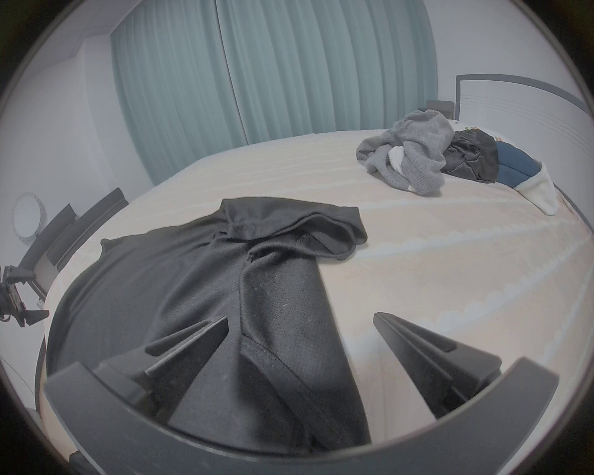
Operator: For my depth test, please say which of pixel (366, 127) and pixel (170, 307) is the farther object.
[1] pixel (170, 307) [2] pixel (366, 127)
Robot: 2
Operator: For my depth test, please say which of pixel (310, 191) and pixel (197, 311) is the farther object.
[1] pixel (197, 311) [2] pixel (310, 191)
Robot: 2
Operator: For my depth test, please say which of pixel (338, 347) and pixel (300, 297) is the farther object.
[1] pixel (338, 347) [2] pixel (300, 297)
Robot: 2
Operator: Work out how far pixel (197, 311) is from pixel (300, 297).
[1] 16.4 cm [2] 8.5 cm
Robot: 2
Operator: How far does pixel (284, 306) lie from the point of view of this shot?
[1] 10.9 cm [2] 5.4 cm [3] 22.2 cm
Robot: 1
